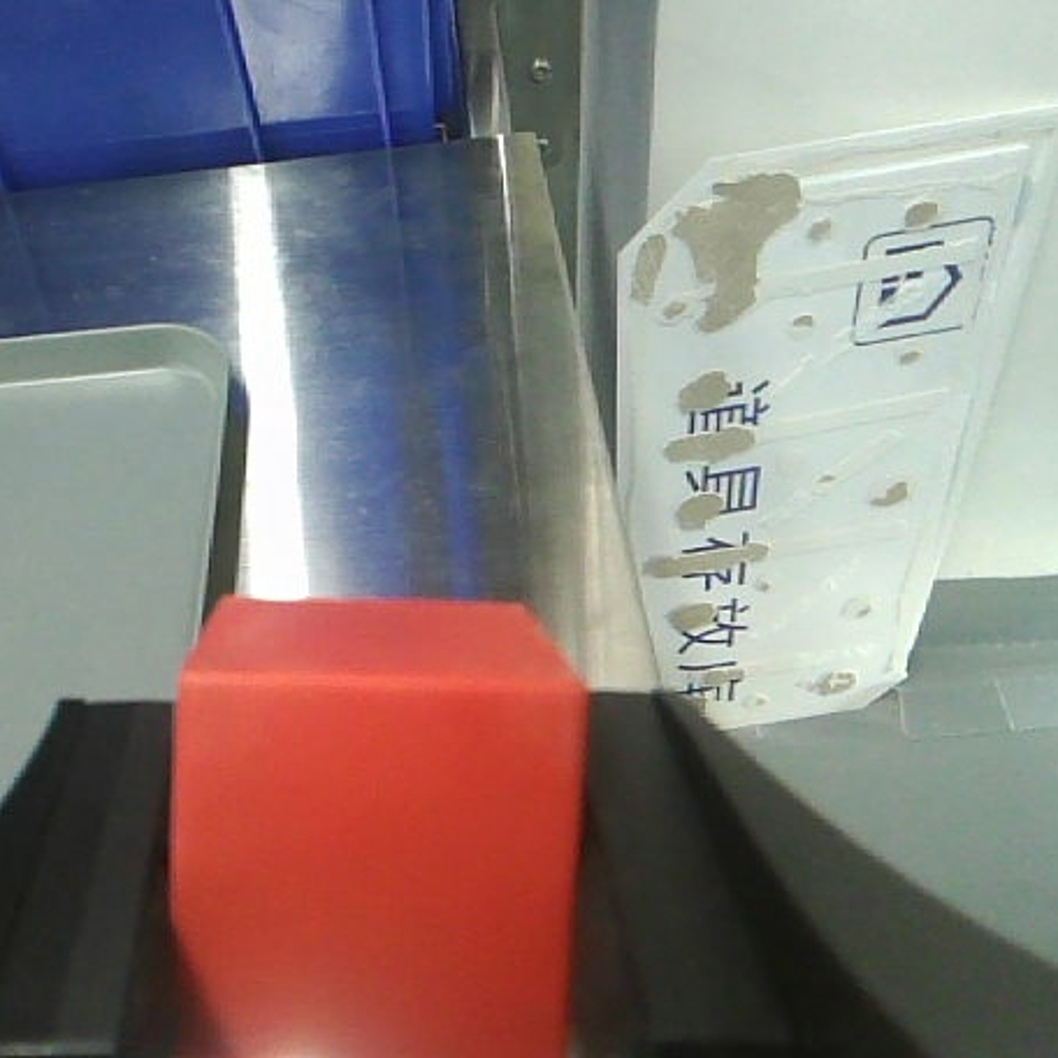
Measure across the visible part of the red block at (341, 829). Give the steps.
Physical size ≈ 3.3 cm
Endpoints: (172, 827), (578, 832)
Apparent size = √((578 - 172)² + (832 - 827)²) = 406 px
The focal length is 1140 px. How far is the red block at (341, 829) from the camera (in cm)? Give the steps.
Distance = focal length × physical size / apparent size = 1140 × 3.3 / 406 = 9.3 cm
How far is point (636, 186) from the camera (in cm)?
79.4
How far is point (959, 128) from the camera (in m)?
0.770
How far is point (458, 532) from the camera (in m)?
0.375
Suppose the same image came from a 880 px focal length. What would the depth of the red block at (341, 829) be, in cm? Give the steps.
Distance = focal length × physical size / apparent size = 880 × 3.3 / 406 = 7.2 cm
